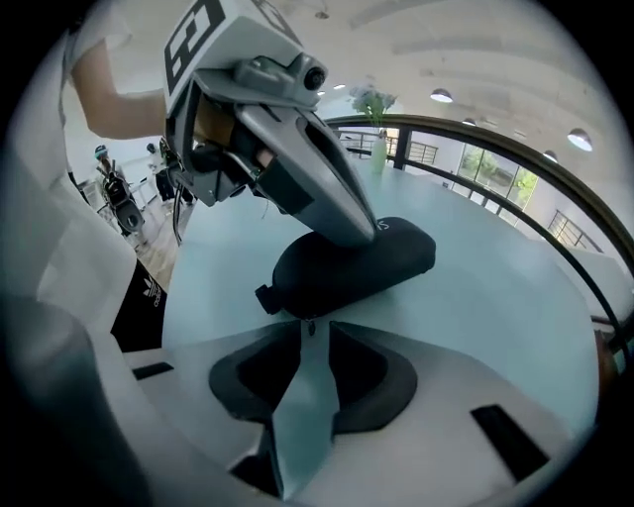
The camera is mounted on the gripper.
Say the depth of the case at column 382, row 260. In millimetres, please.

Approximately 108 mm

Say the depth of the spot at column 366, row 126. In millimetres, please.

Approximately 737 mm

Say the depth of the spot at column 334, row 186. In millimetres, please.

Approximately 89 mm

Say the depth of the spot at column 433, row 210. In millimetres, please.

Approximately 296 mm

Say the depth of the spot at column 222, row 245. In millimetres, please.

Approximately 215 mm

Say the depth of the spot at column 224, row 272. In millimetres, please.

Approximately 174 mm

